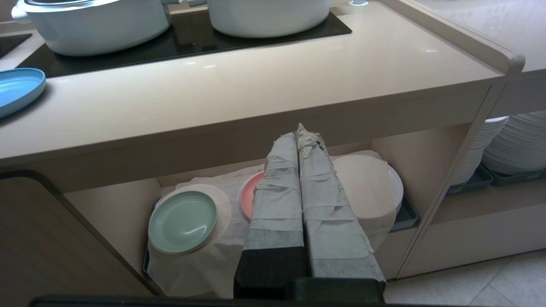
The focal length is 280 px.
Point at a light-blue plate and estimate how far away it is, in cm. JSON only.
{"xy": [21, 80], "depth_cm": 55.5}
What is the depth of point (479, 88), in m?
0.458
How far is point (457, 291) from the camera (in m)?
1.020
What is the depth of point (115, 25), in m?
0.598
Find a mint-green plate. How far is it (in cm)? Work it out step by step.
Pixel: (182, 220)
Edges: (149, 222), (216, 222)
Size in the image = 216 − 149 = 67 px
Actual size ≈ 18.5 cm
Depth = focal length × actual size / size in the image = 280 × 18.5 / 67 = 77.3 cm
